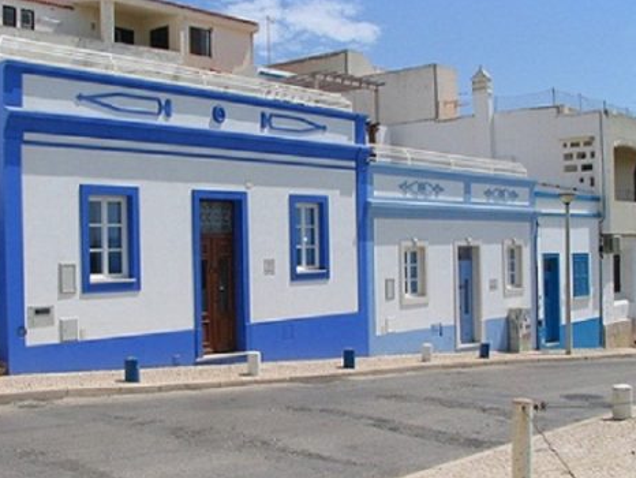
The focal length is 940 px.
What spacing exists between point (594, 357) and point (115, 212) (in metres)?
15.7

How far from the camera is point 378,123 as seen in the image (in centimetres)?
3632

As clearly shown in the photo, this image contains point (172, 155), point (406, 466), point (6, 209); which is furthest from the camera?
point (172, 155)

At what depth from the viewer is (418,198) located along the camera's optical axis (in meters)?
23.3

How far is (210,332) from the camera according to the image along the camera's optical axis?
58.2ft

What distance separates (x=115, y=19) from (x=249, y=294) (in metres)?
21.4

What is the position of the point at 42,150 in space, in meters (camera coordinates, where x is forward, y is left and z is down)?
(14.67, 4.30, -1.38)

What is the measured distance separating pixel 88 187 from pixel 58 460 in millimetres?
7286

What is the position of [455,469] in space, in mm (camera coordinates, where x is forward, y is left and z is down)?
(8809, -1282, 2150)

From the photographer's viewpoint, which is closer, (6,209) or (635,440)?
(635,440)

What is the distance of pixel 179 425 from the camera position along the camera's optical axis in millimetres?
10817

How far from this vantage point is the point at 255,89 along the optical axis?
19.4m

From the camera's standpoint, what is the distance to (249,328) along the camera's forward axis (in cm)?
1829

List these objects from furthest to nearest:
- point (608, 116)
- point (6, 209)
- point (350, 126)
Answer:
point (608, 116), point (350, 126), point (6, 209)

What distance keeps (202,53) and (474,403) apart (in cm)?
2730

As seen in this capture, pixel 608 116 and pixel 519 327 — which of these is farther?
pixel 608 116

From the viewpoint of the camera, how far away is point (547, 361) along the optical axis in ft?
79.0

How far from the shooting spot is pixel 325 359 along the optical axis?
1972cm

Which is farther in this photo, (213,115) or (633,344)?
(633,344)

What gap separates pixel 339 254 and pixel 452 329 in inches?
204

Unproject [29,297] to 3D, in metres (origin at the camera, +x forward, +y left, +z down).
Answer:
(14.29, 4.41, 0.89)

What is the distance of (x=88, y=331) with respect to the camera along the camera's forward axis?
15028mm

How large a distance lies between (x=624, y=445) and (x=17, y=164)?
374 inches
